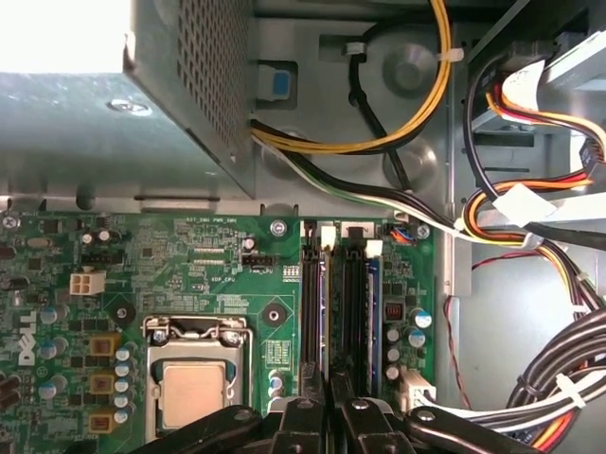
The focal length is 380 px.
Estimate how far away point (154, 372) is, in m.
0.180
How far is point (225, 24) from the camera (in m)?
0.112
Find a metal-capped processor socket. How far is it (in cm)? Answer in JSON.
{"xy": [192, 385], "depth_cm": 17.9}
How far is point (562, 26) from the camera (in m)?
0.127
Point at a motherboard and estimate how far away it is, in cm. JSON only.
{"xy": [146, 322], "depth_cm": 18.2}
